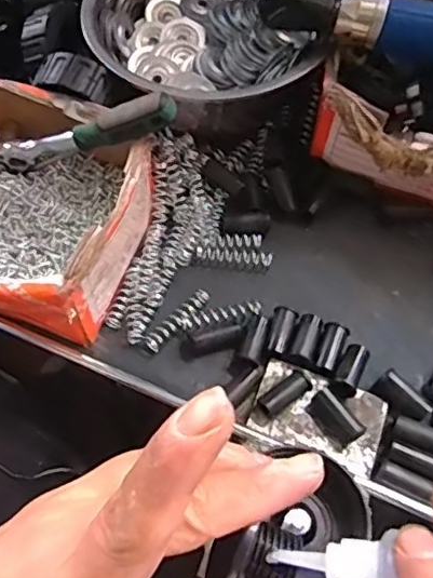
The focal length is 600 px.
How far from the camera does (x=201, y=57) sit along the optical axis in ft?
1.538

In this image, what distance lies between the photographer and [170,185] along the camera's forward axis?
43.1 centimetres

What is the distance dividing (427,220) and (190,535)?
1.084 feet

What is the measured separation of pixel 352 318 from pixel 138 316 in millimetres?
140

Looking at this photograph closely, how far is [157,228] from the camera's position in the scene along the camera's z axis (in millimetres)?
426

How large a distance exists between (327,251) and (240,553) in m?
0.275

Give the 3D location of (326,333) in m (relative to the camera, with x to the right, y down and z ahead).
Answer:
(0.068, 0.029, 0.400)

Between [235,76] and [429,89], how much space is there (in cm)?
14.2

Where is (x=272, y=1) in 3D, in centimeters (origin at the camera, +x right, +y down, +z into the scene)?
(3.5, -19.0, 41.0)

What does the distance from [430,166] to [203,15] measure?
0.219 meters

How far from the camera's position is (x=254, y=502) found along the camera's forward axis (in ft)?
0.663

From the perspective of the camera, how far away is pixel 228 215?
0.437 m

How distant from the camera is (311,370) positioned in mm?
390

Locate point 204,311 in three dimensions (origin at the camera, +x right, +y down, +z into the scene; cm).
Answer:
(-1.0, 1.6, 40.8)

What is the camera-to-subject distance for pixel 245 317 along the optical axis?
15.93 inches

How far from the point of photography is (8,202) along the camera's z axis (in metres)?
0.416

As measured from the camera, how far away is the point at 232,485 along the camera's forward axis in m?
0.204

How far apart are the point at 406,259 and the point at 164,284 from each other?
0.556 feet
